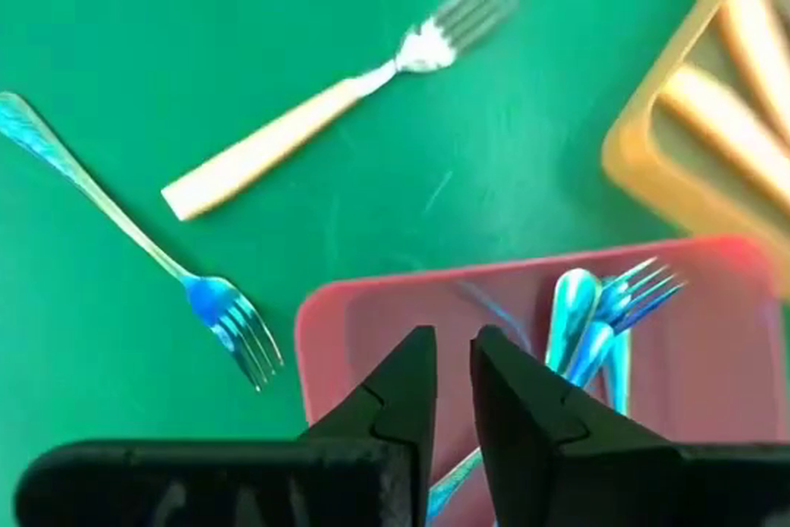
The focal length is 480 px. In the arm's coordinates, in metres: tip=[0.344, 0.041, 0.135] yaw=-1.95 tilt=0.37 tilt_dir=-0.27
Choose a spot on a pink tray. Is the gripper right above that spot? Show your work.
Pink tray: pixel (372, 299)
Going straight down, the gripper lands at: (440, 303)
Offset right in the image ≈ -0.036 m
Offset up in the image ≈ 0.003 m
Image right, in the arm's axes = (cos(yaw), sin(yaw)) = (cos(-1.95), sin(-1.95)) = (-0.370, -0.929)
Image up, in the arm's axes = (-sin(yaw), cos(yaw)) = (0.929, -0.370)
Move = offset right · image right + offset up · image up = -0.036 · (-0.370, -0.929) + 0.003 · (0.929, -0.370) = (0.016, 0.032) m
New position = tip + move = (0.344, 0.041) + (0.016, 0.032) = (0.360, 0.073) m
Length of the move = √(0.016² + 0.032²) = 0.036 m
Lined up (within 0.02 m)? 0.036 ≥ 0.02, so no
